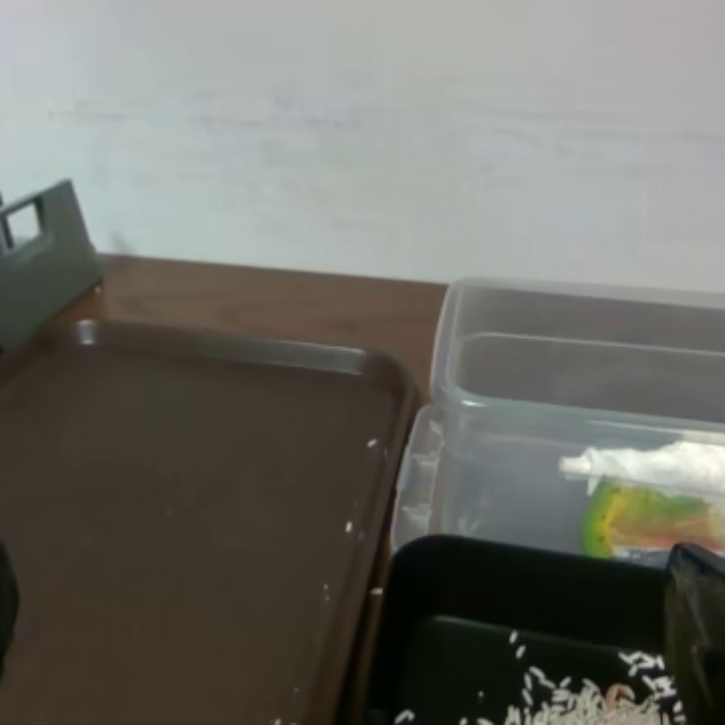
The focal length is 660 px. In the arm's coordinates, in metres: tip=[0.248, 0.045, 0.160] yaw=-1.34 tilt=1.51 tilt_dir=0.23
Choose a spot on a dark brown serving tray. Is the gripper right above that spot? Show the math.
Dark brown serving tray: at (170, 456)
Where the gripper would land: below the picture
Error right in the picture ≈ -0.104 m
Error up in the picture ≈ 0.249 m
Picture right, in the arm's axes = (cos(yaw), sin(yaw)) = (cos(-1.34), sin(-1.34)) = (0.229, -0.973)
Picture up, in the arm's axes = (-sin(yaw), cos(yaw)) = (0.973, 0.229)
Move = error right * picture right + error up * picture up = -0.104 * (0.229, -0.973) + 0.249 * (0.973, 0.229) = (0.218, 0.158) m
Goal = tip + move = (0.248, 0.045) + (0.218, 0.158) = (0.466, 0.203) m
Length of the move = sqrt(0.218^2 + 0.158^2) = 0.269 m
Lined up (within 0.02 m)? 0.269 >= 0.02, so no
